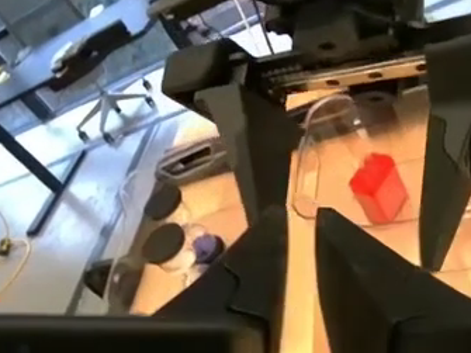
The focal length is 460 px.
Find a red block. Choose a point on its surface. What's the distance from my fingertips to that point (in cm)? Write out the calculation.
Where the fingertips would meet: at (298, 226), depth ≈ 11.0 cm
Red block: at (378, 186), depth ≈ 43.0 cm
Forward = object depth − fingertip depth = 43.0 − 11.0 = 32.0 cm
Right of the fingertips ≈ 10.6 cm
Down from the fingertips ≈ 1.8 cm
Straight-line distance = √(forward² + right² + down²) = √(32.0² + 10.6² + 1.8²) = 33.8 cm
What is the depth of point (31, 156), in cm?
286.3
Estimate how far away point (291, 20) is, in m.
0.193
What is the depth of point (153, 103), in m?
3.345
